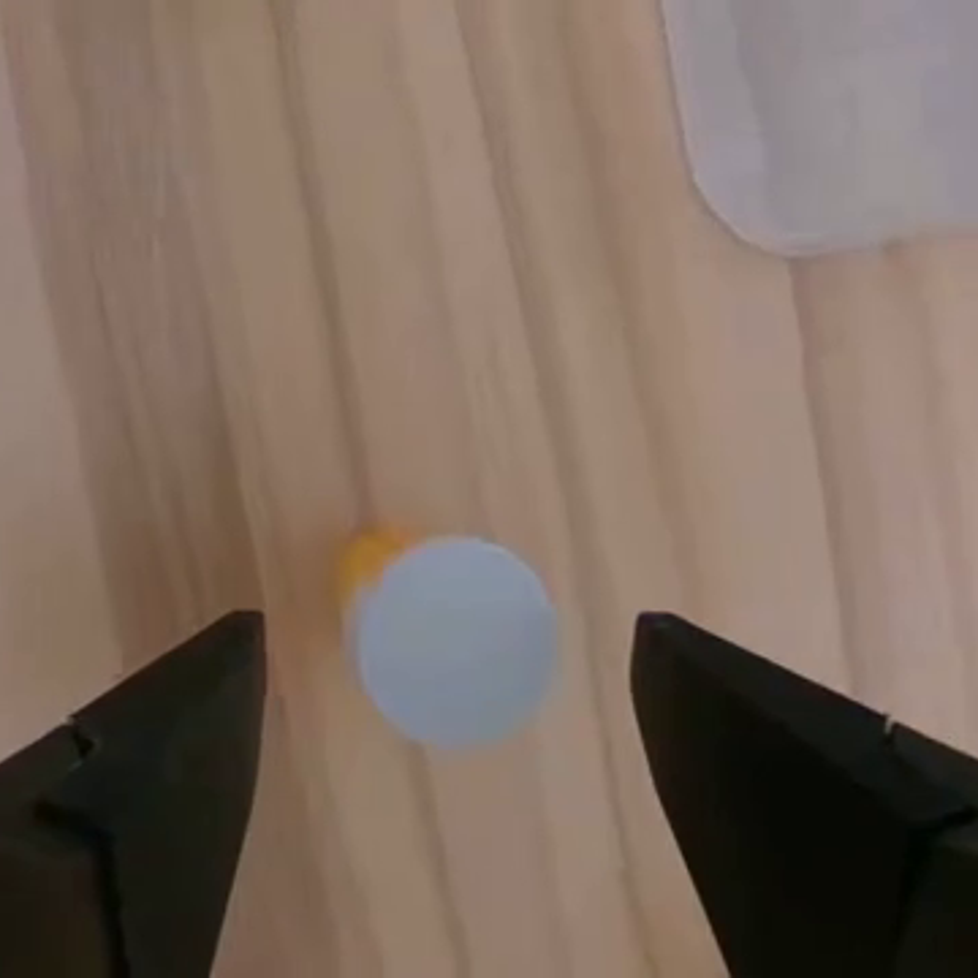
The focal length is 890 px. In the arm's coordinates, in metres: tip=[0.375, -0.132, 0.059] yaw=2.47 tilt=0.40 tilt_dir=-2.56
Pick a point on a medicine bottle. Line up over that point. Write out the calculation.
Medicine bottle: at (452, 639)
Where the gripper would land: (461, 643)
Offset right in the image ≈ -0.001 m
Offset up in the image ≈ 0.000 m
Image right, in the arm's axes = (cos(yaw), sin(yaw)) = (cos(2.47), sin(2.47)) = (-0.783, 0.622)
Image up, in the arm's axes = (-sin(yaw), cos(yaw)) = (-0.622, -0.783)
Move = offset right × image right + offset up × image up = -0.001 × (-0.783, 0.622) + 0.000 × (-0.622, -0.783) = (0.001, -0.001) m
Goal = tip + move = (0.375, -0.132) + (0.001, -0.001) = (0.376, -0.133) m
Length of the move = √(0.001² + (-0.001)²) = 0.001 m
Lined up before moving (within 0.02 m)? 0.001 < 0.02, so yes
